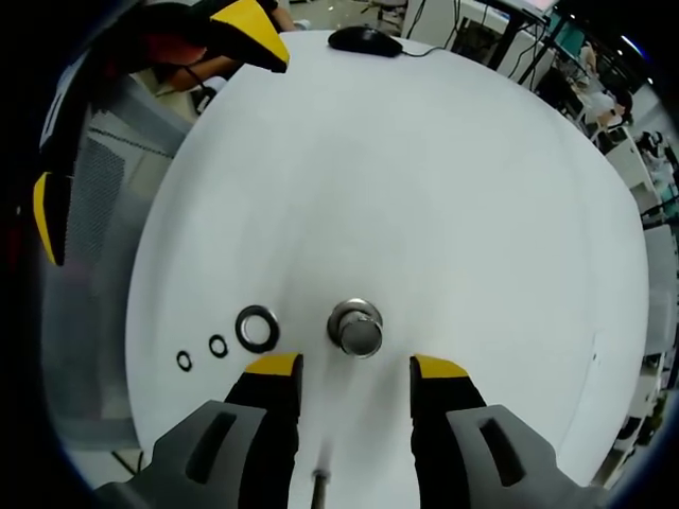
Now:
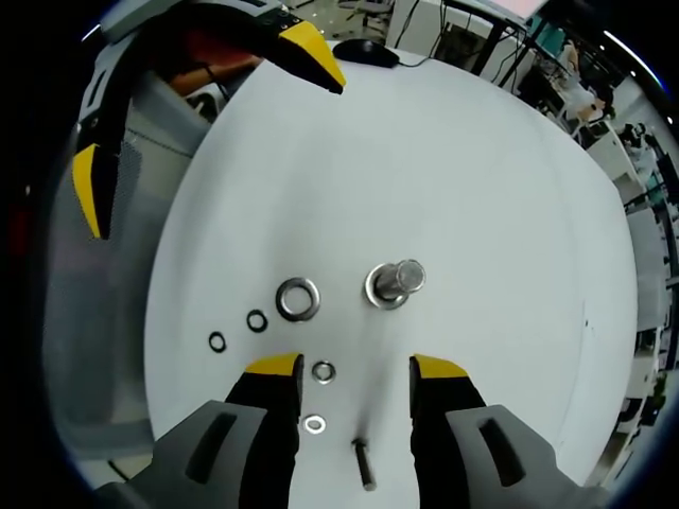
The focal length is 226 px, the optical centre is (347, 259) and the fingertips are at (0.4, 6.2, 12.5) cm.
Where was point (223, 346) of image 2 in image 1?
[189, 365]
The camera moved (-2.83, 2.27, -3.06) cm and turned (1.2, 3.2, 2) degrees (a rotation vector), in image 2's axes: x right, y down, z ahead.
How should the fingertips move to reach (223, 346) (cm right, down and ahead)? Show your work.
In image 1: (189, 365)
Lens distortion: too large to triangulate
Estimated depth: about 16.0 cm
Right of the camera: about -10.5 cm
Down from the camera: about 7.3 cm
From the fingertips = (right, down, depth) - fingertips = (-10.5, 7.3, 16.0) - (0.4, 6.2, 12.5) = (-10.9, 1.1, 3.5) cm
Would closing now pinch that exact spot? no
